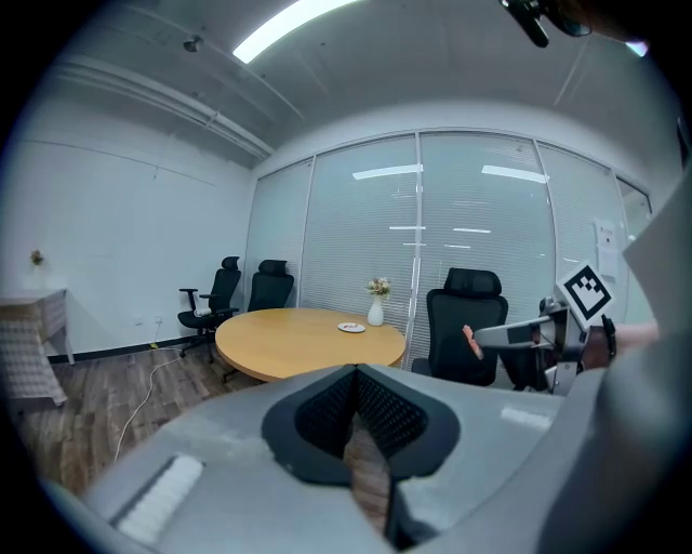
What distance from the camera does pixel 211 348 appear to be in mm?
1600

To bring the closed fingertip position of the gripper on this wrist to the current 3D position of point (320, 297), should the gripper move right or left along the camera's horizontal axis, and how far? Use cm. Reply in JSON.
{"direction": "left", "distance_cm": 27.3}

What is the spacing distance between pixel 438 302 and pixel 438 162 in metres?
1.10

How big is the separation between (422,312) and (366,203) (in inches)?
39.10

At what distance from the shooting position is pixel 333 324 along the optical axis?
97.8cm

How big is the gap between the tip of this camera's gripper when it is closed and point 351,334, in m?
0.75

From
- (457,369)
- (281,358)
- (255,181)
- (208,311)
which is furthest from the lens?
(255,181)

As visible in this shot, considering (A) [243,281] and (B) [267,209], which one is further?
(A) [243,281]

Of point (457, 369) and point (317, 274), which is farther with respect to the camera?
point (317, 274)

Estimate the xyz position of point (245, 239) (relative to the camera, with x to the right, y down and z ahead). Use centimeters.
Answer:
(-147.6, -56.3, 209.1)

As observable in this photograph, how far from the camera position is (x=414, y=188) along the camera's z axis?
1.14m

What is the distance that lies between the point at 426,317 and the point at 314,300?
3.319ft

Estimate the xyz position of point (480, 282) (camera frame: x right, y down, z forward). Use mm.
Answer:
(784, 25, 817)

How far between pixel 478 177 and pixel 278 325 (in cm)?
171.4

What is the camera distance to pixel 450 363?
0.81 m

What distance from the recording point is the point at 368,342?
0.73 m

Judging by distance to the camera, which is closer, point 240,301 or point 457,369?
point 457,369

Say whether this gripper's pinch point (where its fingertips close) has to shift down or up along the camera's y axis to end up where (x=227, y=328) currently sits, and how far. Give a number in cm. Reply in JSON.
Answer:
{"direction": "down", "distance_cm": 19.2}

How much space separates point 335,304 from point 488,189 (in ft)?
5.11

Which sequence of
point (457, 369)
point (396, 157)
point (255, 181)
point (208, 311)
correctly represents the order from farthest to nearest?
point (255, 181), point (208, 311), point (396, 157), point (457, 369)

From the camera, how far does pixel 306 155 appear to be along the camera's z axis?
5.314 feet

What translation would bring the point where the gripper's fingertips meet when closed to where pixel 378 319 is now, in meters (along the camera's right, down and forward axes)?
(0.185, 0.208, 0.900)

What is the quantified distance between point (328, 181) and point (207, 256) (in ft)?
5.94

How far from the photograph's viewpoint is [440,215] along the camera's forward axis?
3.509ft

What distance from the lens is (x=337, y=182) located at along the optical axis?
1447mm

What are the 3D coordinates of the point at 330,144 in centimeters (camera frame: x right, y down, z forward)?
(-20.1, -148.0, 149.4)

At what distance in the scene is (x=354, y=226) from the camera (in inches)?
54.06
